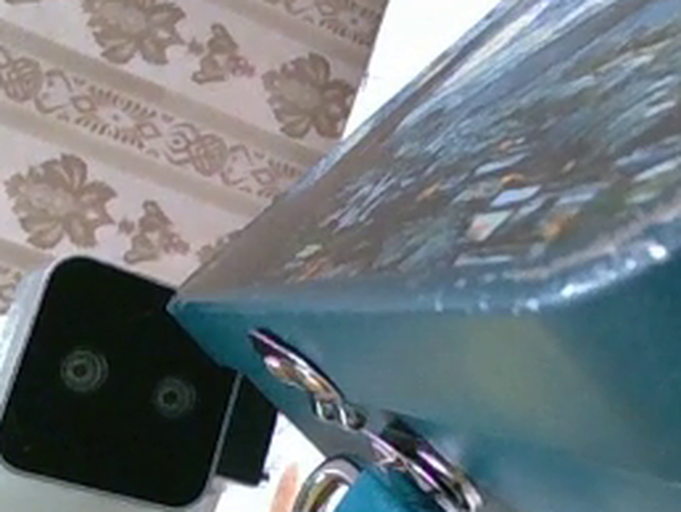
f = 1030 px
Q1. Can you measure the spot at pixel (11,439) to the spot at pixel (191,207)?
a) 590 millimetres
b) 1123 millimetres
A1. a

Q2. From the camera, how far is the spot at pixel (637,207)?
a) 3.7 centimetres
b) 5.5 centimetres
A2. b

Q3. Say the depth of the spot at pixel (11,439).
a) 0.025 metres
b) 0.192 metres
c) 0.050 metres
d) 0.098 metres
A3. b

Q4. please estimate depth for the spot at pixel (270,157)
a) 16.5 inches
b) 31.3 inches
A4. b

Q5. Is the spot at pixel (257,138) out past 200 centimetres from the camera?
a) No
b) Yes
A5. a

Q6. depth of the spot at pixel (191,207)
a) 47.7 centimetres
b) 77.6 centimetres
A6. b

